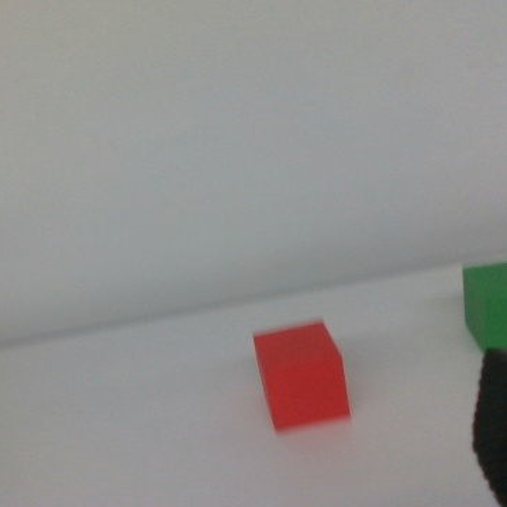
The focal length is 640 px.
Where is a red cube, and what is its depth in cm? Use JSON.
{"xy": [297, 352], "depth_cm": 40.1}
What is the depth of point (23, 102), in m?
0.56
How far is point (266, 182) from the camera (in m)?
0.59
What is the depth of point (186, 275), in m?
0.63
